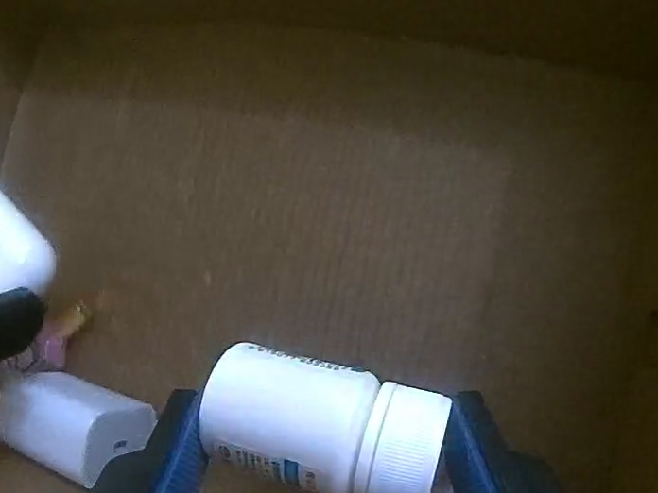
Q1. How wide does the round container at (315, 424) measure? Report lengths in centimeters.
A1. 2.5 centimeters

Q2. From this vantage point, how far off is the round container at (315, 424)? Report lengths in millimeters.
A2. 104 millimeters

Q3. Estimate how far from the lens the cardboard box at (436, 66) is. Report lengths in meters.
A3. 0.192 meters

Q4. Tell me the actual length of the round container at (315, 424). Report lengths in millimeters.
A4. 47 millimeters

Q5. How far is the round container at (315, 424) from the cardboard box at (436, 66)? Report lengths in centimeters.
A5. 13.7 centimeters

